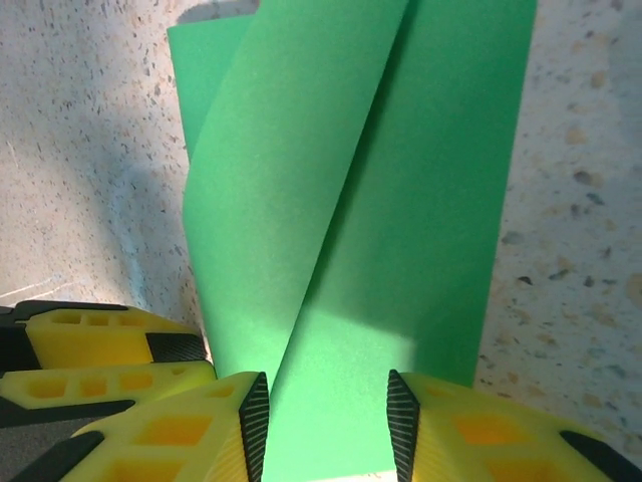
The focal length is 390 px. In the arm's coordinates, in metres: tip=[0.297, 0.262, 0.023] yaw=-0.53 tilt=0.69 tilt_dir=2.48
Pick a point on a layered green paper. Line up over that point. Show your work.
Layered green paper: pixel (348, 126)
Where the gripper would land: (360, 362)
Gap right in the picture ≈ -0.003 m
Gap up in the picture ≈ 0.059 m
Picture right, in the arm's axes = (cos(yaw), sin(yaw)) = (cos(-0.53), sin(-0.53)) = (0.863, -0.506)
Picture up, in the arm's axes = (-sin(yaw), cos(yaw)) = (0.506, 0.863)
Move = gap right × picture right + gap up × picture up = -0.003 × (0.863, -0.506) + 0.059 × (0.506, 0.863) = (0.027, 0.052) m
Target = tip + move = (0.297, 0.262) + (0.027, 0.052) = (0.324, 0.314) m
Distance to move = √(0.027² + 0.052²) = 0.059 m
Lined up before moving (within 0.02 m)? 0.059 ≥ 0.02, so no
